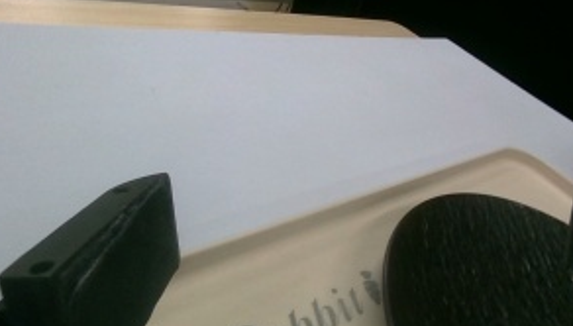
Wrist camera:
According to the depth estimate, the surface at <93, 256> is 7 cm from the camera.
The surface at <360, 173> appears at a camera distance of 30 cm.
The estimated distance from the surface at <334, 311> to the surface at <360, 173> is 12 cm.
